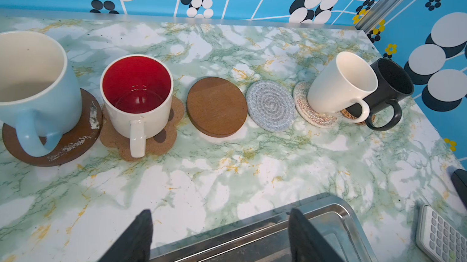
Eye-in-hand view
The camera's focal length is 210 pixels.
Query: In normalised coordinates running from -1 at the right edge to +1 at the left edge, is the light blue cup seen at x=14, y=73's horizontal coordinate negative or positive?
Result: positive
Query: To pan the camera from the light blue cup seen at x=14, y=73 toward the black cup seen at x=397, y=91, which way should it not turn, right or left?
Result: left
